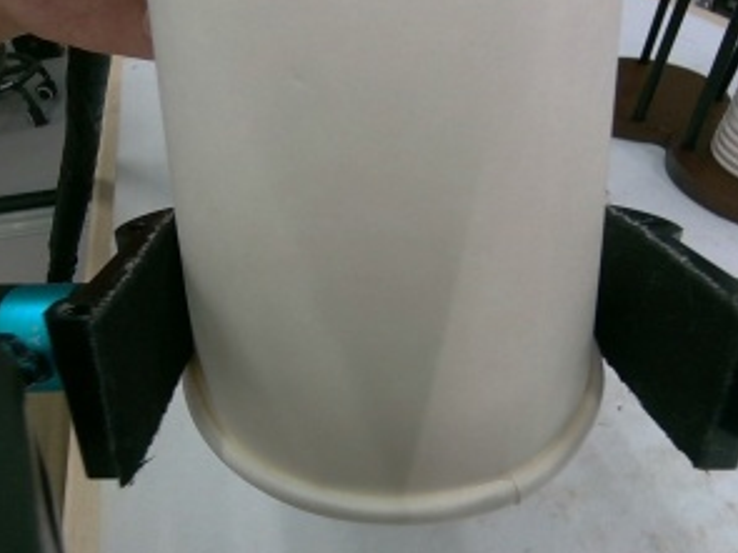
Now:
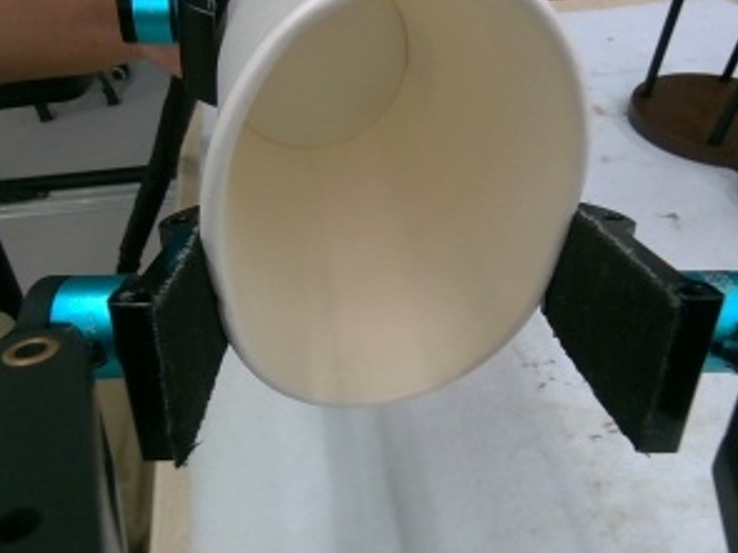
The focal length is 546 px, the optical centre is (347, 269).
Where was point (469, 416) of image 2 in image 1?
hidden
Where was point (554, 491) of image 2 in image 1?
hidden
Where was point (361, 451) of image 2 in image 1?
hidden
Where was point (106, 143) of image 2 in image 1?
[34, 165]
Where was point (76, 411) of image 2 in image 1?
on the gripper
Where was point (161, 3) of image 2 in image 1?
out of view
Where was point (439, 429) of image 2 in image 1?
hidden
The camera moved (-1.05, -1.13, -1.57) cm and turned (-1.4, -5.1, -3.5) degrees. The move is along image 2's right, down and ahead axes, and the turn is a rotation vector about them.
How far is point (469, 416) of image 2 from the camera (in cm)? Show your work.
Match in image 1: hidden, so can't triangulate
Estimated depth ~ 21.5 cm
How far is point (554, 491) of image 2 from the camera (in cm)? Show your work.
Match in image 1: hidden, so can't triangulate
Estimated depth ~ 19.2 cm
